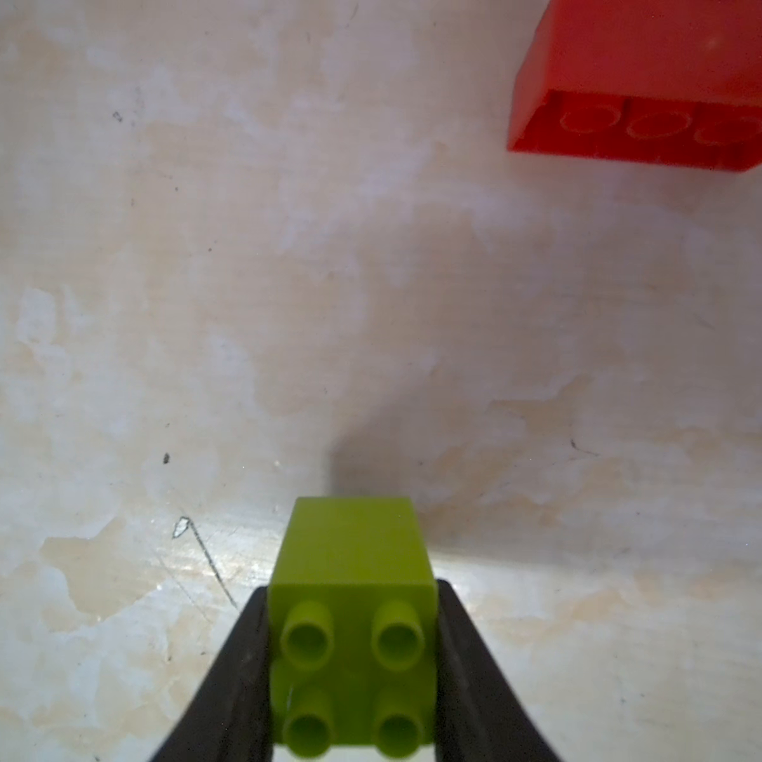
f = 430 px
The TCP, moving up or down in the tool frame to center on the long red brick located at [698, 73], needs to go 99 millimetres up.
To touch the lime brick located at [354, 561], the robot must shift its gripper 0 millimetres to the left, 16 millimetres up and 1 millimetre back.
The side of the gripper that the long red brick located at [698, 73] is on is the right.
